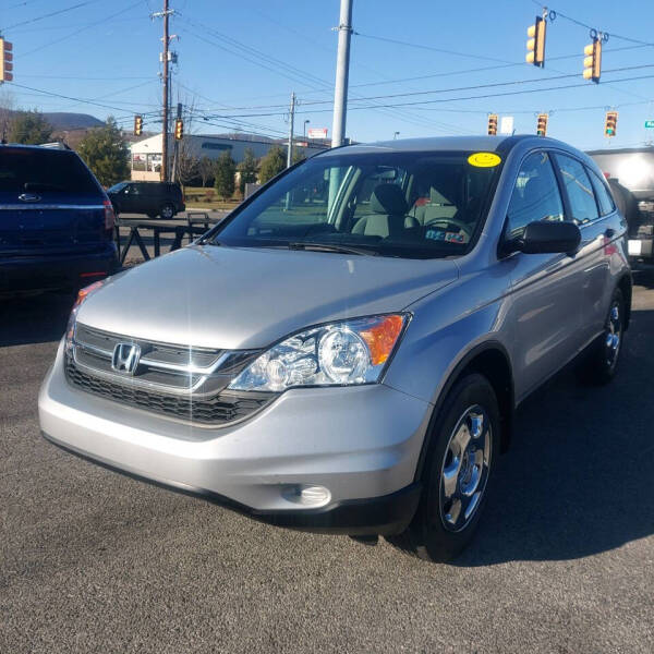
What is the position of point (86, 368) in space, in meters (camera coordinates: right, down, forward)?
(-0.99, 0.17, 2.99)

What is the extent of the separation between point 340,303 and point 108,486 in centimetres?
177

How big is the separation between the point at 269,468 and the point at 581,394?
3780 mm

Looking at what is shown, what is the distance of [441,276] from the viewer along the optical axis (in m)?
3.07

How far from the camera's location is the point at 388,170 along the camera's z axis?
4.21 meters

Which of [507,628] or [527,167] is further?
[527,167]

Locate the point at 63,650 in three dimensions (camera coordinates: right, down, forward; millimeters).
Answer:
(-894, 1097, 2461)

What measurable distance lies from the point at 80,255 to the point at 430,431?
16.5ft

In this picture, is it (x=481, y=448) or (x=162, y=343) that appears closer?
(x=162, y=343)

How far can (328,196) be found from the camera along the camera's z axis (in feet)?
14.1

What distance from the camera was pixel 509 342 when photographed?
339 cm

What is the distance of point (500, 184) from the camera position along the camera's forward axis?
3693mm

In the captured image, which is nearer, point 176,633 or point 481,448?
point 176,633

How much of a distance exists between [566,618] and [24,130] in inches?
2295

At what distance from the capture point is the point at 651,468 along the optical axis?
4172 millimetres

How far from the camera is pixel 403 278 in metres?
3.02

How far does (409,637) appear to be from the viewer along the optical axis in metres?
2.58

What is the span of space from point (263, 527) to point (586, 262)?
8.72ft

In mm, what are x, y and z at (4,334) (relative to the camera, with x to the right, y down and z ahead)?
(-3143, 69, 7074)

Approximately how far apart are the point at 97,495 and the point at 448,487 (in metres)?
1.79

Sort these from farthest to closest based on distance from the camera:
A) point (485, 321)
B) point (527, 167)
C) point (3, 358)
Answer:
point (3, 358) → point (527, 167) → point (485, 321)

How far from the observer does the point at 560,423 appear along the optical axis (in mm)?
4887

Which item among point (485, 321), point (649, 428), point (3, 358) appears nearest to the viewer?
point (485, 321)
